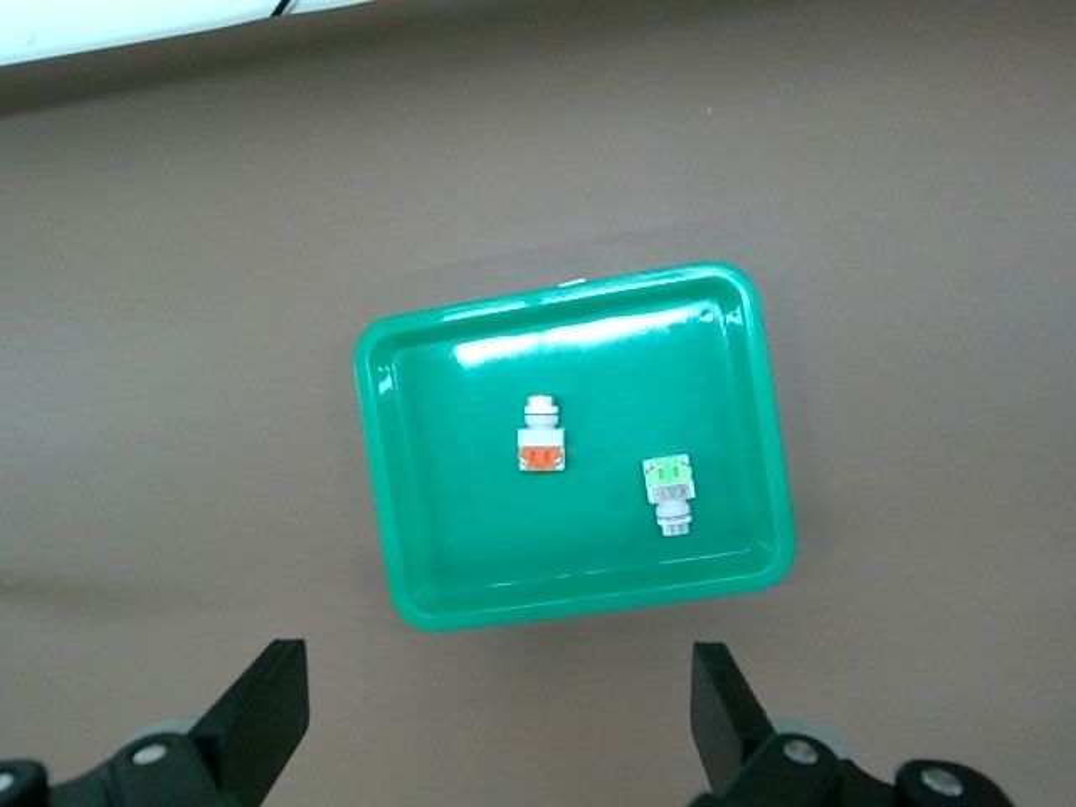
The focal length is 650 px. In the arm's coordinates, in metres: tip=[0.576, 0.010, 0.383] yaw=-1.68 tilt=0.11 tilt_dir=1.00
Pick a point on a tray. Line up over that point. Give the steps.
Tray: at (572, 572)
Spot straight below the gripper: (577, 466)
Gap right in the picture ~ -0.006 m
Gap up in the picture ~ -0.089 m
Picture right, in the arm's axes = (cos(yaw), sin(yaw)) = (cos(-1.68), sin(-1.68)) = (-0.109, -0.994)
Picture up, in the arm's axes = (-sin(yaw), cos(yaw)) = (0.994, -0.109)
Move = gap right * picture right + gap up * picture up = -0.006 * (-0.109, -0.994) + (-0.089) * (0.994, -0.109) = (-0.088, 0.016) m
New position = tip + move = (0.576, 0.010) + (-0.088, 0.016) = (0.488, 0.026) m
Length of the move = sqrt((-0.088)**2 + 0.016**2) = 0.089 m
Lined up before the move (within 0.02 m)? 0.089 >= 0.02, so no
